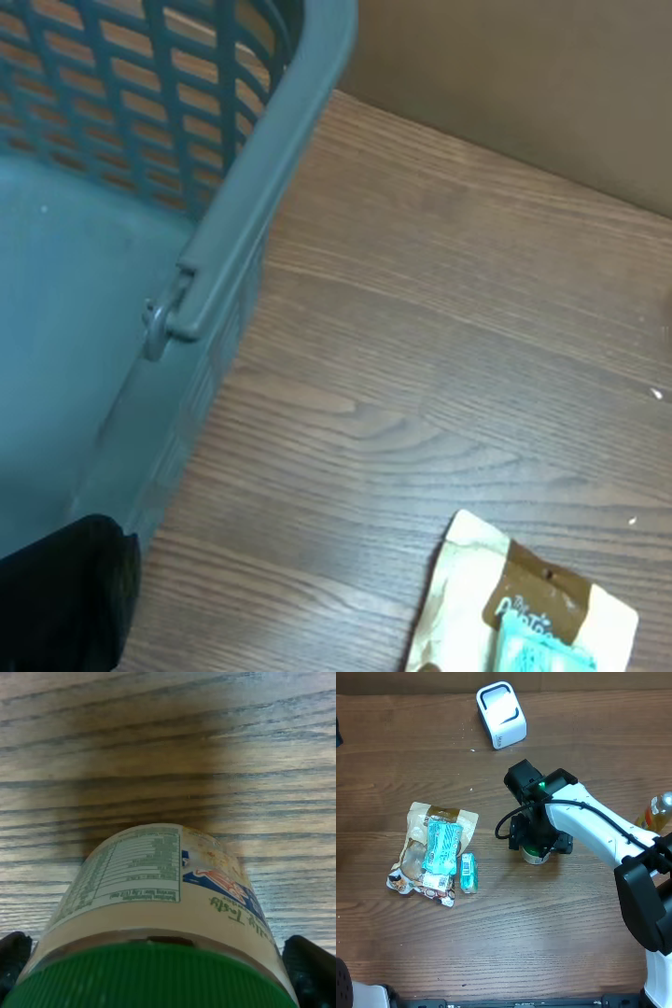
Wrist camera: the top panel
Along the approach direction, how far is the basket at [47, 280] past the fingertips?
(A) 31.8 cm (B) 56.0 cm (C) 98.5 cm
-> (A) 31.8 cm
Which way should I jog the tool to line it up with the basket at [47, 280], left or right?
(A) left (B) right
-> (A) left
